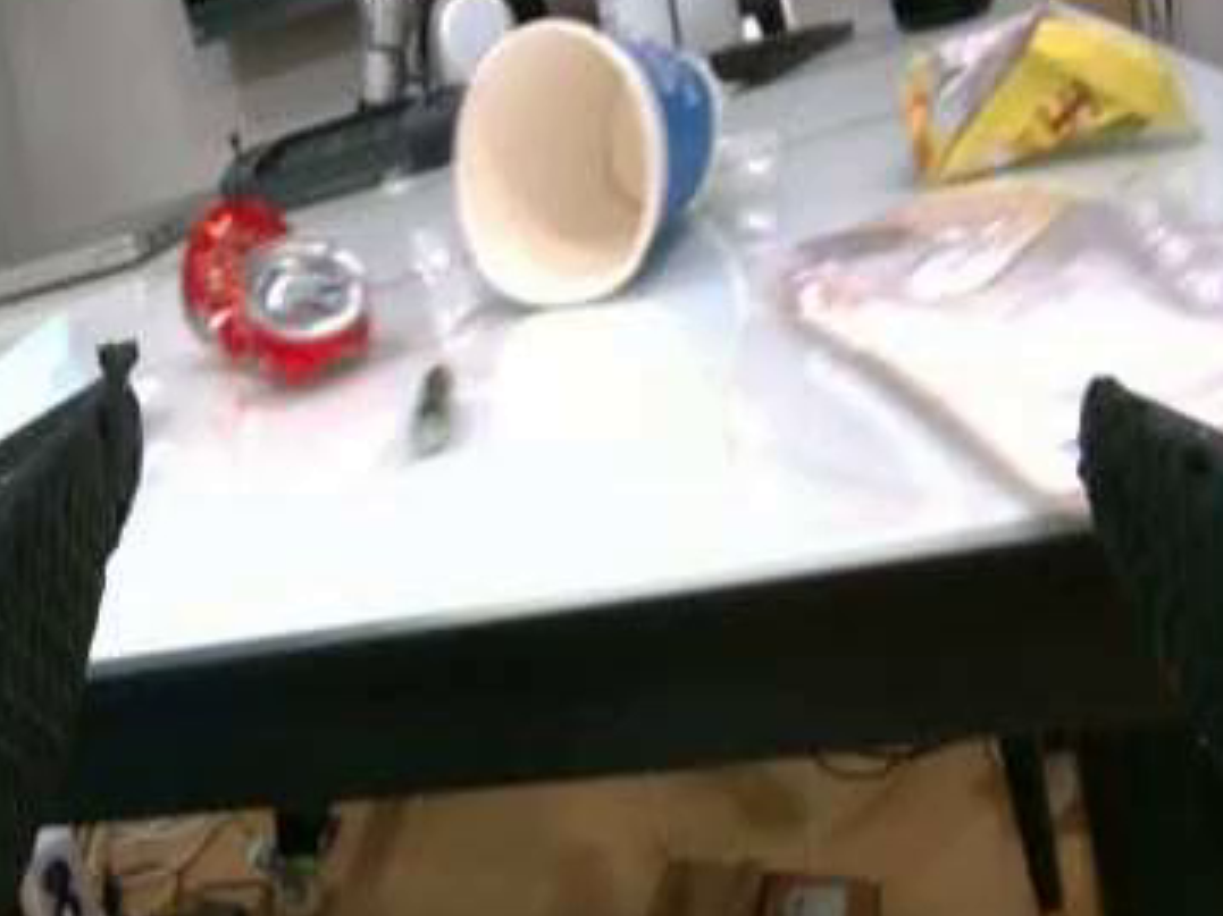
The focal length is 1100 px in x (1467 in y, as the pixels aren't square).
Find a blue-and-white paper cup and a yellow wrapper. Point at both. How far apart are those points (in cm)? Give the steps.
Blue-and-white paper cup: pixel (584, 154), depth: about 43.4 cm
Yellow wrapper: pixel (1016, 93), depth: about 41.5 cm
Offset across the image: about 16.3 cm
Depth offset = 43.4 - 41.5 = 1.9 cm
Straight-line distance = sqrt(offset across the image^2 + depth offset^2) = sqrt(16.3^2 + 1.9^2) = 16.4 cm
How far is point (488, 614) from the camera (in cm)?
25.6
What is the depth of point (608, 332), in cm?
40.1
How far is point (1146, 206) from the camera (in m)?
0.359
